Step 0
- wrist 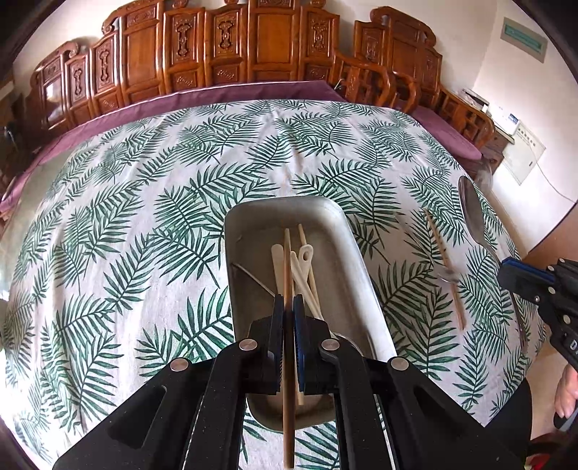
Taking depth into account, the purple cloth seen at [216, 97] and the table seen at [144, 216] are 786 mm apart.
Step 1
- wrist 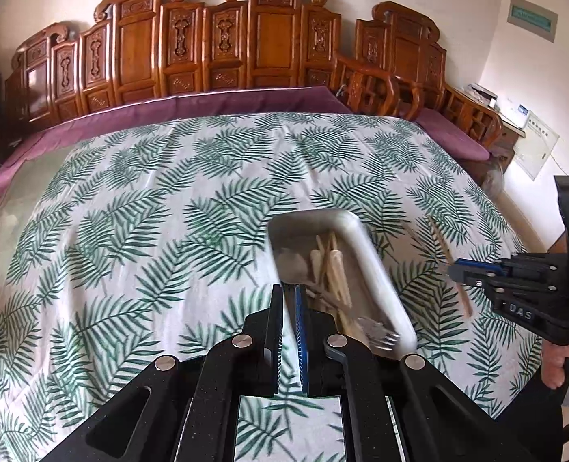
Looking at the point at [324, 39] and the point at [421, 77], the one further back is the point at [421, 77].
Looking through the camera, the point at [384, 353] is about 233 mm away.
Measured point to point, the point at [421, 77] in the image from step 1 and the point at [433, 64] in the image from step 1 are 150 mm apart.
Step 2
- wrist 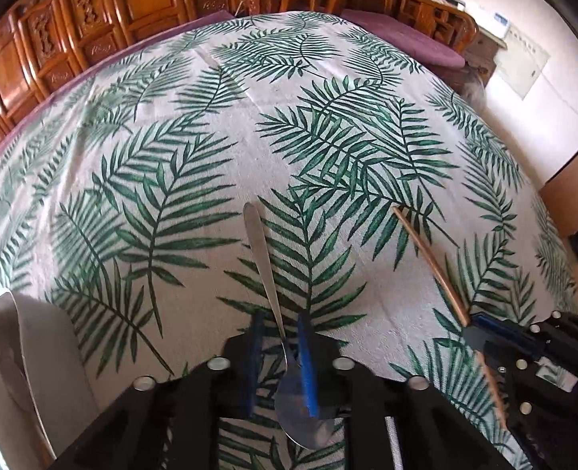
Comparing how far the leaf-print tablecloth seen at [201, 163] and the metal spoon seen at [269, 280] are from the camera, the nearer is the metal spoon.
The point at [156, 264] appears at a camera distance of 137 mm.
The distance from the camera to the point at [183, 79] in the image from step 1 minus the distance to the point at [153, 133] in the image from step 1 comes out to 475 mm.
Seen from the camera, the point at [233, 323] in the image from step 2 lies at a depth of 125 mm.
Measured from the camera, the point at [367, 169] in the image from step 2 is 174 mm away.
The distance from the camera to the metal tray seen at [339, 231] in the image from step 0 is 238 mm.
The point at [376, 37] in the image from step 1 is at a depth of 1037 mm.
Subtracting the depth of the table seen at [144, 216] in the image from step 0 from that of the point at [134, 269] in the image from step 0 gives -43 mm.
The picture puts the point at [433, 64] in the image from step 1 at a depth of 1146 mm.
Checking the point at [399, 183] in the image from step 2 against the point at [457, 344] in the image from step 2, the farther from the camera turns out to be the point at [399, 183] in the image from step 2.
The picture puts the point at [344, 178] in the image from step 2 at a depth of 168 mm.
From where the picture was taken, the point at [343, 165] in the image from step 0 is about 363 mm away.
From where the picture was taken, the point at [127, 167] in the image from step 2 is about 171 mm away.
